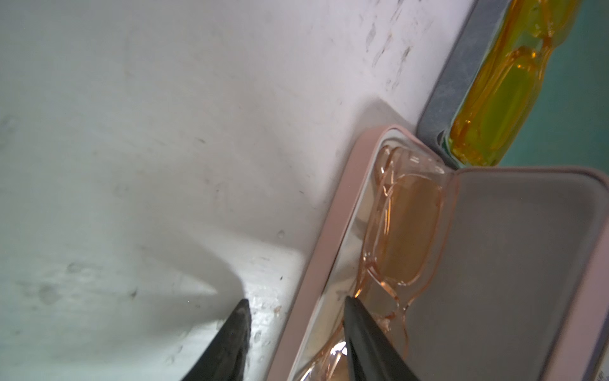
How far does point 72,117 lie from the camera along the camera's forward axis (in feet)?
0.201

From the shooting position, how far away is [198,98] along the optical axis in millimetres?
75

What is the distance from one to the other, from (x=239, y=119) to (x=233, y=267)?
0.059m

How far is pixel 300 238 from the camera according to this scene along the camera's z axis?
108mm

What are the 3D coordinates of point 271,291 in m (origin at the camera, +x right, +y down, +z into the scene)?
(-0.015, 0.048, 0.107)

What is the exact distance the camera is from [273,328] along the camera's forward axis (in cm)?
11.2

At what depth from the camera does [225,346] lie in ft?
0.224

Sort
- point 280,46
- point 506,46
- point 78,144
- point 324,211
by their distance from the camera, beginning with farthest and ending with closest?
point 506,46
point 324,211
point 280,46
point 78,144

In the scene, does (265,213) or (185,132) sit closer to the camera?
(185,132)

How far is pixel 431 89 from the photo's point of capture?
0.431 ft

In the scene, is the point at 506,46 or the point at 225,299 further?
the point at 506,46

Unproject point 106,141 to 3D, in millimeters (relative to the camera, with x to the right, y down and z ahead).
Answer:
(-61, -14, 66)

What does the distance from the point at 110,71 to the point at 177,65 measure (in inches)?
0.71

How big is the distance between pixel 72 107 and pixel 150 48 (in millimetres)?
27

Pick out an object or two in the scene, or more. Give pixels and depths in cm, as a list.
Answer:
- grey case (461, 66): 12.4 cm

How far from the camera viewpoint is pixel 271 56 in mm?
83

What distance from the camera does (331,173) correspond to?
0.356 feet

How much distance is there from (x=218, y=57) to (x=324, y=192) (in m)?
0.070
